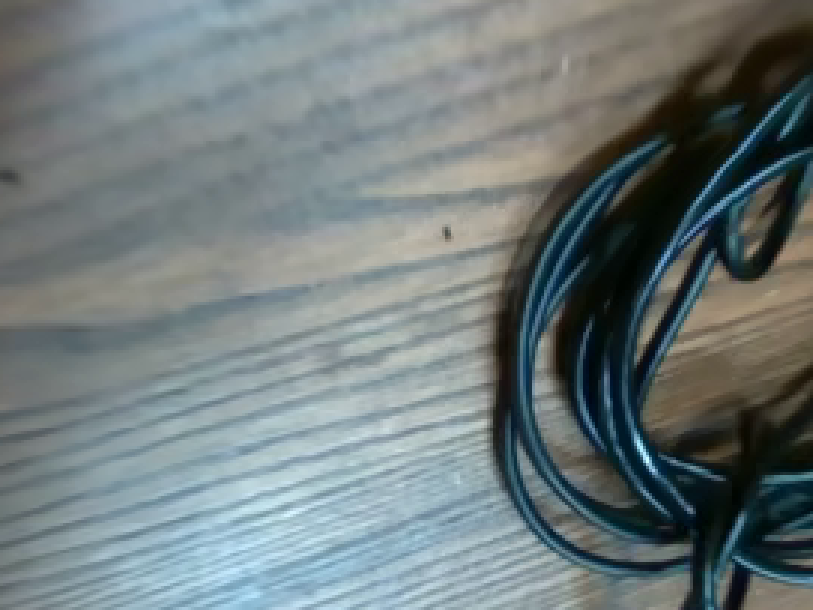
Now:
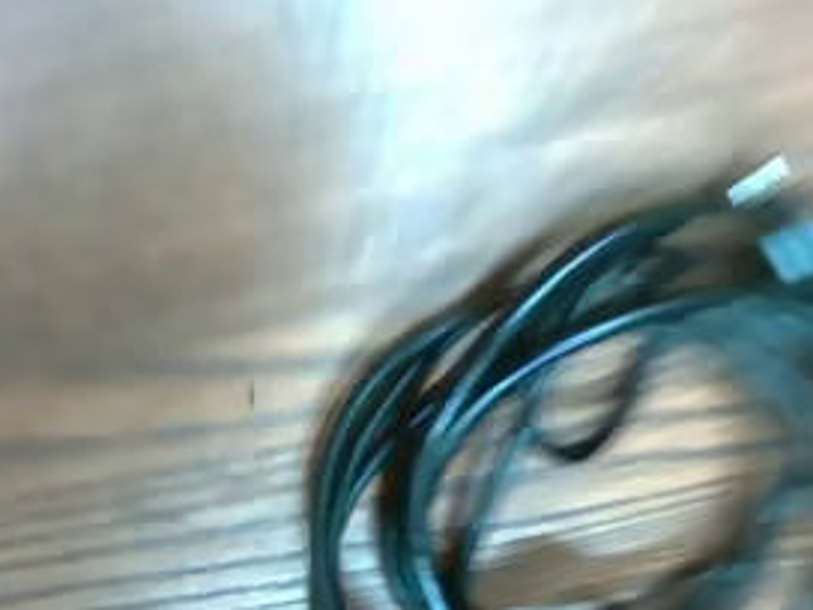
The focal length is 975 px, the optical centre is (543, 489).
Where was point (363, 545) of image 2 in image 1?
[542, 372]
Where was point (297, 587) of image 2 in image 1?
[482, 418]
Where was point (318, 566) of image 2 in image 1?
[508, 397]
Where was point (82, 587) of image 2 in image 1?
[286, 439]
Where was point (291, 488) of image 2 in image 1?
[481, 322]
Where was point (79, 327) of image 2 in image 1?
[280, 173]
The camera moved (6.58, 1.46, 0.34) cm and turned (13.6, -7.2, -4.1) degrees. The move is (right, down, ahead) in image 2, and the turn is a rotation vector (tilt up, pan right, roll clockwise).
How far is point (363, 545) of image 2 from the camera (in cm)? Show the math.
In image 1: (542, 372)
Lens distortion: small
Without the rotation = (542, 372) rotated by (-13.6, 7.2, 4.1) degrees = (666, 609)
Shift in x = 666 − 363 = 303 px
Pixels from centre = 666 − 543 = 123 px
Depth = (focal length × move right − pixels from centre × move ahead) / shift = (975 × 6.58 − 123 × 0.34) / 303 = (6415.5 − 41.82) / 303 = 6373.68 / 303 = 21.0 cm
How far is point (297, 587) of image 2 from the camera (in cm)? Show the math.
In image 1: (482, 418)
Lens distortion: small
Without the rotation = (482, 418) rotated by (-13.6, 7.2, 4.1) degrees = (602, 651)
Shift in x = 602 − 297 = 305 px
Pixels from centre = 602 − 543 = 59 px
Depth = (focal length × move right − pixels from centre × move ahead) / shift = (975 × 6.58 − 59 × 0.34) / 305 = (6415.5 − 20.06) / 305 = 6395.44 / 305 = 21.0 cm
